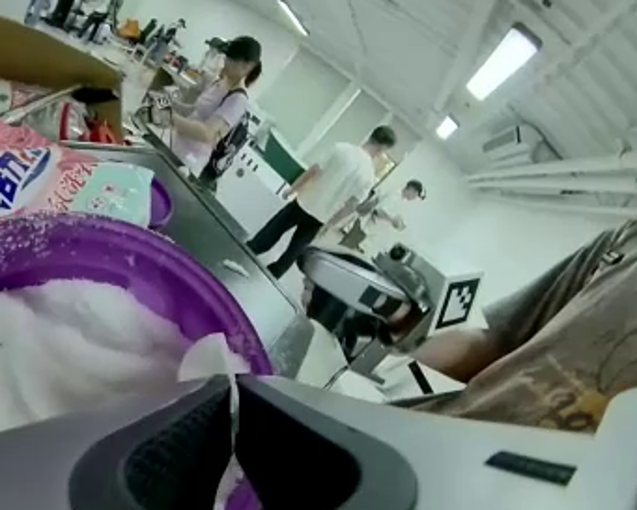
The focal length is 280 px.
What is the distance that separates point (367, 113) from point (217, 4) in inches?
138.29

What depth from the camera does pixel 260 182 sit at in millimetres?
2837

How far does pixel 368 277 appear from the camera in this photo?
10.36 inches

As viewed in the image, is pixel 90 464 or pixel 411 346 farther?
pixel 411 346

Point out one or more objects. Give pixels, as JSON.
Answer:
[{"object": "white scoop", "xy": [215, 357]}]

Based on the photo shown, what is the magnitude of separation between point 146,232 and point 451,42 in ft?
11.741

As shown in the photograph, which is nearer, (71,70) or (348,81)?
(71,70)

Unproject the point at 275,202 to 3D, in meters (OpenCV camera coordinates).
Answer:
(-0.429, -0.541, 2.872)

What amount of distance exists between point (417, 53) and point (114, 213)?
4.097m

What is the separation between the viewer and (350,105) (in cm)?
504.6

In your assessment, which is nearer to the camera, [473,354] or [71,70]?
[473,354]

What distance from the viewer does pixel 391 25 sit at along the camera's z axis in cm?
292.2

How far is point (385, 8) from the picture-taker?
265.2cm

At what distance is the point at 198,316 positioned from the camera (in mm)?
158

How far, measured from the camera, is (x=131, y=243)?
0.136 meters

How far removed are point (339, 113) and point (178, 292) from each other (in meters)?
5.607

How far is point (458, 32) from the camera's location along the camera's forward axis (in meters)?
2.348

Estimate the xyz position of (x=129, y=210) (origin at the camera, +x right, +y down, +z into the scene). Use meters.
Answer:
(-0.208, -0.050, 0.264)
